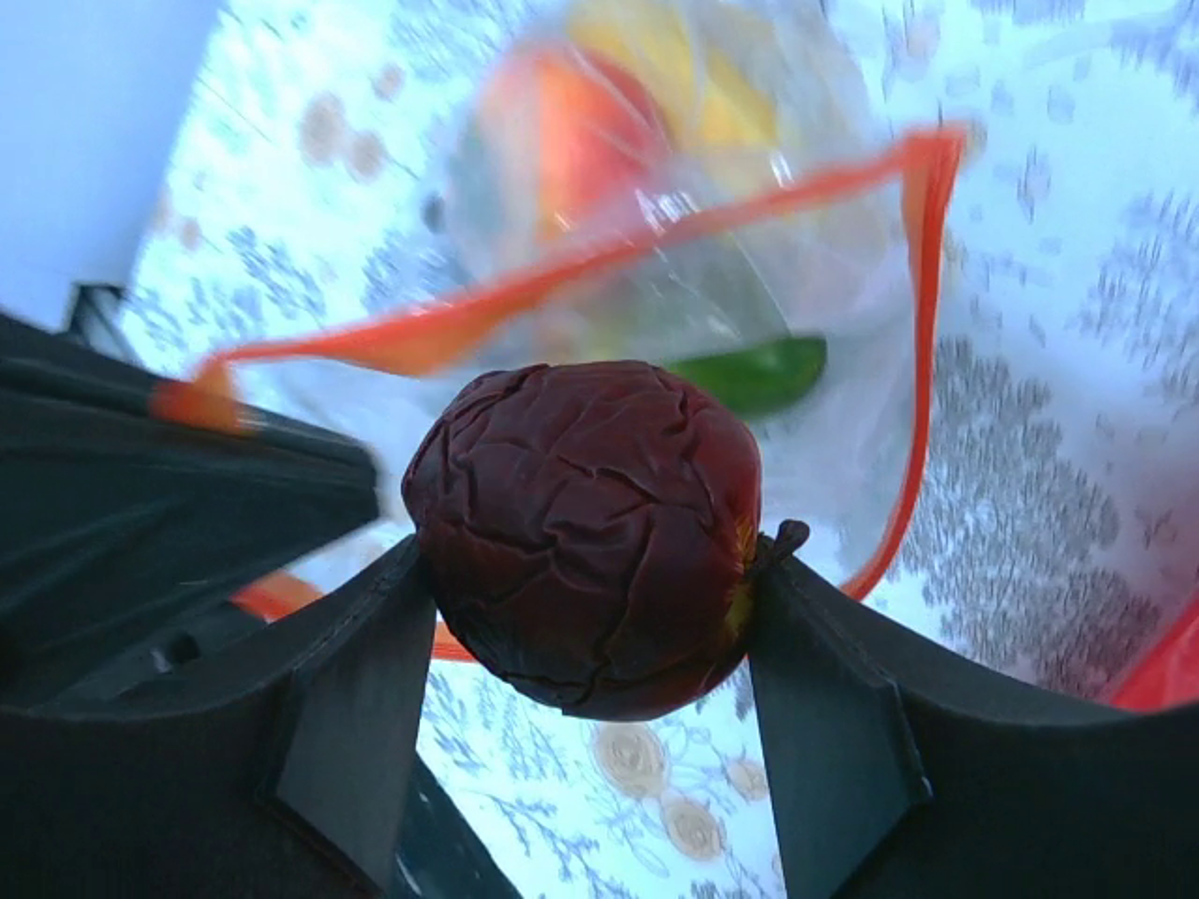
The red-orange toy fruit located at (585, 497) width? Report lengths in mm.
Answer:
55 mm
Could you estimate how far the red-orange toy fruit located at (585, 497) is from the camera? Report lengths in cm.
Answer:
11.0 cm
